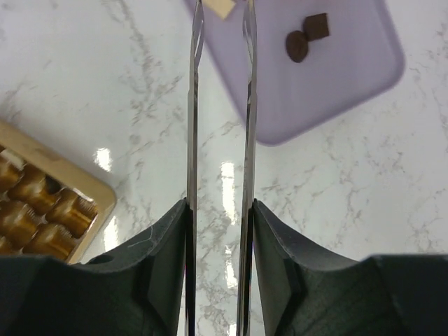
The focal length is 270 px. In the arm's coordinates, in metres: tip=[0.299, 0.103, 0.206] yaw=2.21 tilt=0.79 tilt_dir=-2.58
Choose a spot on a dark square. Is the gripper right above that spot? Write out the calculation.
Dark square: pixel (316, 25)
Going straight down, the gripper lands at: (207, 173)
Error right in the image: about 0.127 m
Error up in the image: about 0.172 m
Image right, in the arm's axes = (cos(yaw), sin(yaw)) = (cos(2.21), sin(2.21)) = (-0.597, 0.803)
Image up, in the arm's axes = (-sin(yaw), cos(yaw)) = (-0.803, -0.597)
Move = error right * image right + error up * image up = 0.127 * (-0.597, 0.803) + 0.172 * (-0.803, -0.597) = (-0.214, -0.001) m
Target = tip + move = (0.299, 0.103) + (-0.214, -0.001) = (0.085, 0.102) m
Length of the move = sqrt((-0.214)^2 + (-0.001)^2) = 0.214 m
Lined up (within 0.02 m)? 0.214 >= 0.02, so no
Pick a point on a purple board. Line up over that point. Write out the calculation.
Purple board: pixel (336, 77)
Going straight down, the gripper lands at: (207, 173)
Error right in the image: about 0.160 m
Error up in the image: about 0.119 m
Image right, in the arm's axes = (cos(yaw), sin(yaw)) = (cos(2.21), sin(2.21)) = (-0.597, 0.803)
Image up, in the arm's axes = (-sin(yaw), cos(yaw)) = (-0.803, -0.597)
Move = error right * image right + error up * image up = 0.160 * (-0.597, 0.803) + 0.119 * (-0.803, -0.597) = (-0.191, 0.057) m
Target = tip + move = (0.299, 0.103) + (-0.191, 0.057) = (0.108, 0.160) m
Length of the move = sqrt((-0.191)^2 + 0.057^2) = 0.199 m
Lined up to begin with (within 0.02 m)? 0.199 >= 0.02, so no
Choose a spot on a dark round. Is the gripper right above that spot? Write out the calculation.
Dark round: pixel (297, 47)
Going straight down, the gripper lands at: (207, 173)
Error right in the image: about 0.107 m
Error up in the image: about 0.150 m
Image right, in the arm's axes = (cos(yaw), sin(yaw)) = (cos(2.21), sin(2.21)) = (-0.597, 0.803)
Image up, in the arm's axes = (-sin(yaw), cos(yaw)) = (-0.803, -0.597)
Move = error right * image right + error up * image up = 0.107 * (-0.597, 0.803) + 0.150 * (-0.803, -0.597) = (-0.184, -0.004) m
Target = tip + move = (0.299, 0.103) + (-0.184, -0.004) = (0.115, 0.099) m
Length of the move = sqrt((-0.184)^2 + (-0.004)^2) = 0.184 m
Lined up (within 0.02 m)? 0.184 >= 0.02, so no
